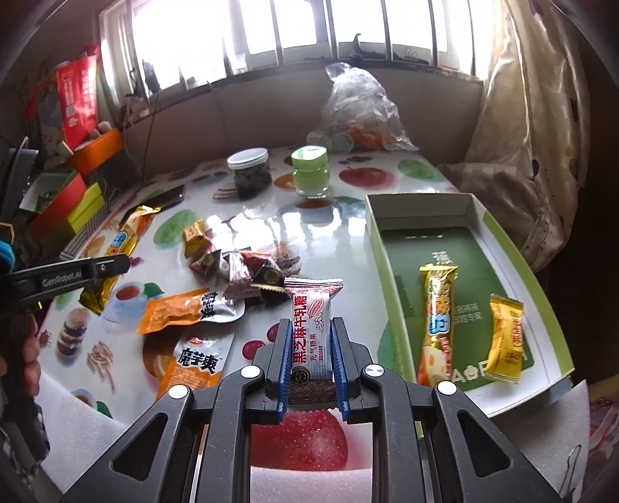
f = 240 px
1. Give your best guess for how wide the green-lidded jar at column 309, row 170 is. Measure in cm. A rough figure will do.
Best guess: 5 centimeters.
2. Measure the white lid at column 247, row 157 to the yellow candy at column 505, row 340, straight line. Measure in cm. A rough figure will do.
It's about 40 centimeters.
